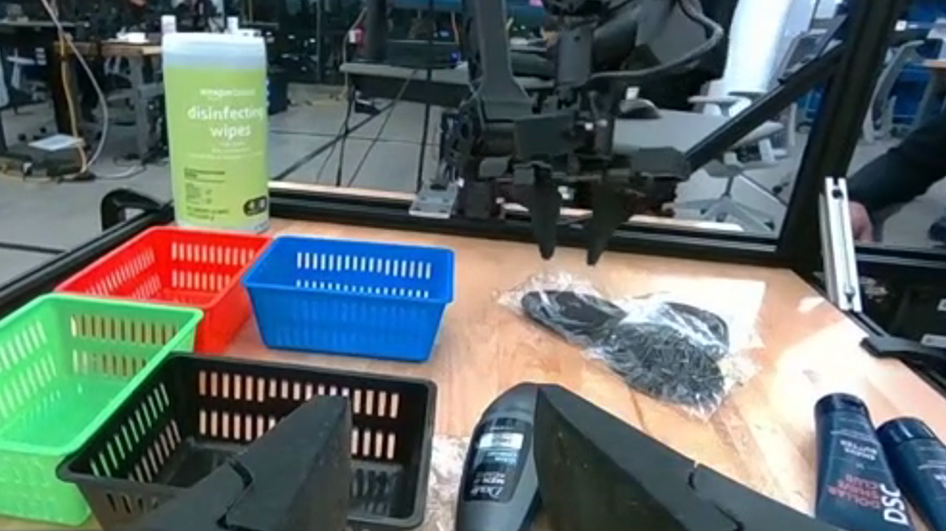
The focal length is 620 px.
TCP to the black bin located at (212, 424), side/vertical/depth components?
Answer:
11.3 cm left, 14.1 cm down and 22.4 cm forward in the gripper frame.
